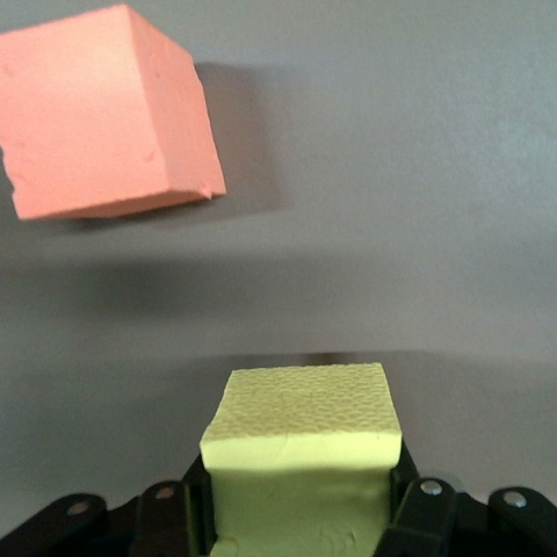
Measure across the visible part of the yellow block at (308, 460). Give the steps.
Physical span ≈ 5.4 cm
Endpoints: (203, 460), (397, 460)
Apparent span = 397 − 203 = 194 px
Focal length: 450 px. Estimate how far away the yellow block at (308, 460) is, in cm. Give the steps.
Depth = focal length × physical span / apparent span = 450 × 5.4 / 194 = 12.5 cm
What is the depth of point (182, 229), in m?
0.21
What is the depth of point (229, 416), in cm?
13.8
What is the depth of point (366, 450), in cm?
12.3
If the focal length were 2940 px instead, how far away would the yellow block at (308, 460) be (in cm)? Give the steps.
Depth = focal length × physical span / apparent span = 2940 × 5.4 / 194 = 81.8 cm
